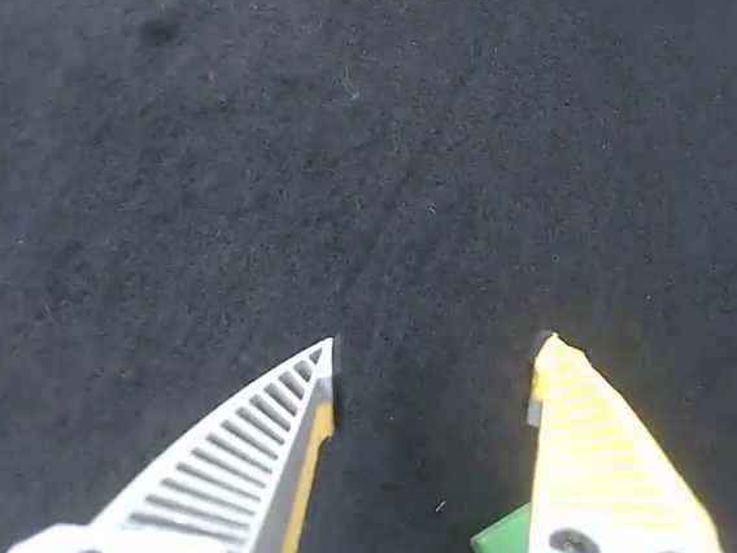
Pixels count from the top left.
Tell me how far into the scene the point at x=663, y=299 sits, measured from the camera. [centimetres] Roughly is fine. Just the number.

20

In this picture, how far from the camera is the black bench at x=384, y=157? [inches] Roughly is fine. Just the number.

8

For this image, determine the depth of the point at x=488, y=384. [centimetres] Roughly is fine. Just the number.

18

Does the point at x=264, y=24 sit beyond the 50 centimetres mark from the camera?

No

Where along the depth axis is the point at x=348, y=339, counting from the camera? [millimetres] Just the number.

178

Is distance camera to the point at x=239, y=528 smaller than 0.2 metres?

Yes

